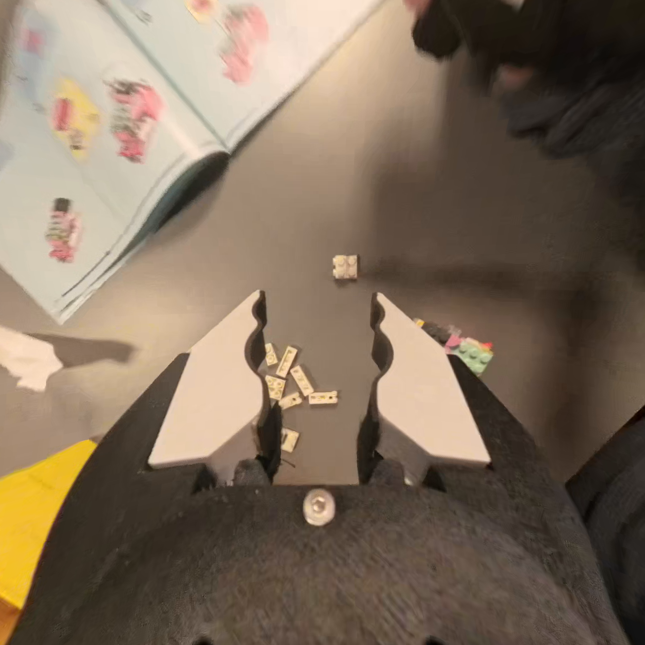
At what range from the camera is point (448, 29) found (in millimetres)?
116

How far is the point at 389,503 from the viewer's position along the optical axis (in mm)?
51

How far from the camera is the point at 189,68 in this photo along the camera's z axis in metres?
0.18

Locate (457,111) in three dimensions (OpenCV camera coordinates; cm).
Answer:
(9.3, -14.6, 18.6)

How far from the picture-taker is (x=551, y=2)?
0.10m

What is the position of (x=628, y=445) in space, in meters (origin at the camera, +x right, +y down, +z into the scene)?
(0.285, 0.114, 0.252)

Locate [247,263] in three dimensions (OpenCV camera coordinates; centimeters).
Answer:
(-5.7, -4.5, 20.6)

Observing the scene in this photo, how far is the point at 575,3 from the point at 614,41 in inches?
0.93

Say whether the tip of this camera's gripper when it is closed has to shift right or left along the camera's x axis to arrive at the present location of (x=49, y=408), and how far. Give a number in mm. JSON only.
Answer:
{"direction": "left", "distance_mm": 229}

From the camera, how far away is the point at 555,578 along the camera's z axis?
0.04 metres

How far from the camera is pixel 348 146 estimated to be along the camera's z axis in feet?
0.63

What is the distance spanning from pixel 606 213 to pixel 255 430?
0.27m

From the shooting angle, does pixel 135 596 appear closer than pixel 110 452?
Yes

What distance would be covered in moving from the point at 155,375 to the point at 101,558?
20.0 cm

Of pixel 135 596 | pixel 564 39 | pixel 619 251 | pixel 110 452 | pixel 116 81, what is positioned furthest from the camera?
pixel 619 251

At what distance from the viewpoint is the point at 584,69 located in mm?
129

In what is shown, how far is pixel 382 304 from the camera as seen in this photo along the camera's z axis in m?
0.12

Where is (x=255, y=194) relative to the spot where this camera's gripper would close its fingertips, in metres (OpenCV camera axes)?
(-0.050, -0.079, 0.047)

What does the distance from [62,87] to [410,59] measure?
0.23 m

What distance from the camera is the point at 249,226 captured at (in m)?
0.20

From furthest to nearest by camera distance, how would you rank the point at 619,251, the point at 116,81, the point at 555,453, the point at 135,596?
the point at 555,453 > the point at 619,251 > the point at 116,81 > the point at 135,596

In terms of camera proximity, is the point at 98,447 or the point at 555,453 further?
the point at 555,453

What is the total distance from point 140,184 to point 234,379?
176mm

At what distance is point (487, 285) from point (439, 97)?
0.13 meters

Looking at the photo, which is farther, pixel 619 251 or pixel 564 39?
pixel 619 251

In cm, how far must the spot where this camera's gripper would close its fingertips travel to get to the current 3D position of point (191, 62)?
18.7

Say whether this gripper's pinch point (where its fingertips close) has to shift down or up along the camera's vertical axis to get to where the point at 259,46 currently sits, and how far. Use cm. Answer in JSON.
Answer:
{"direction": "up", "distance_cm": 17.1}
